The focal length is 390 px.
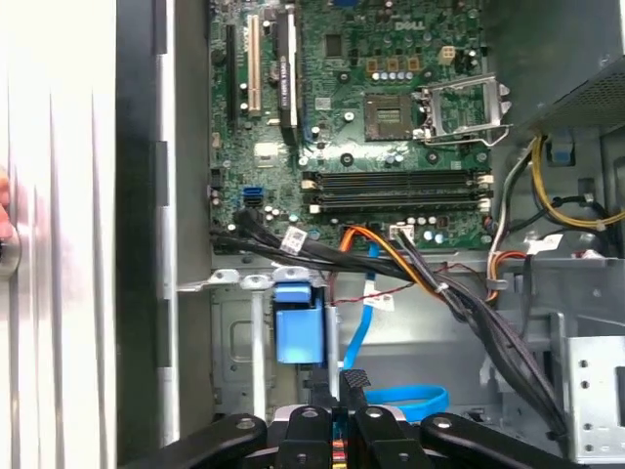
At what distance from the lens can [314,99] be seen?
0.353 metres

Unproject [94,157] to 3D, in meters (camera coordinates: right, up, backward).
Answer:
(-0.208, 0.078, -0.370)

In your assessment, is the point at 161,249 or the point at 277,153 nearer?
the point at 161,249

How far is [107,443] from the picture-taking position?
0.356 metres

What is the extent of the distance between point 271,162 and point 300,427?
27.1 centimetres

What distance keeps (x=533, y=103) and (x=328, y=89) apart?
0.552ft

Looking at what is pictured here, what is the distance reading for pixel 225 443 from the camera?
0.099 metres

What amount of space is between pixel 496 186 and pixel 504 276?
86 mm

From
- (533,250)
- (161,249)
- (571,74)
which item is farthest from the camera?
(533,250)

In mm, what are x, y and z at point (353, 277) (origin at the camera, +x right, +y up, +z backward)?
(39, -36, -355)

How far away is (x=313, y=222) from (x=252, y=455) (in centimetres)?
25.3

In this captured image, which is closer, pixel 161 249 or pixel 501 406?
pixel 161 249

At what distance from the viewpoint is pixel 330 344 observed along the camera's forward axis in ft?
0.673

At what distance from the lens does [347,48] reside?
1.168 ft

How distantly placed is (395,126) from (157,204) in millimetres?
237

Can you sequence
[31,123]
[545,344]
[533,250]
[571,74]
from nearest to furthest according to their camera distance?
1. [571,74]
2. [533,250]
3. [545,344]
4. [31,123]

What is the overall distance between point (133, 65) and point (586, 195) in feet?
1.243

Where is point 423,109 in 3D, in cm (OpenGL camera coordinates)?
(10.3, 11.7, -35.0)

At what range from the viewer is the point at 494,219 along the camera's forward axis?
1.148ft

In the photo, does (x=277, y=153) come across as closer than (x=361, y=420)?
No

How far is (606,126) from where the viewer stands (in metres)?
0.318

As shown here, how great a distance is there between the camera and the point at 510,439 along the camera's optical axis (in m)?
0.103

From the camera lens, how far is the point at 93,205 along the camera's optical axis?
0.368 metres
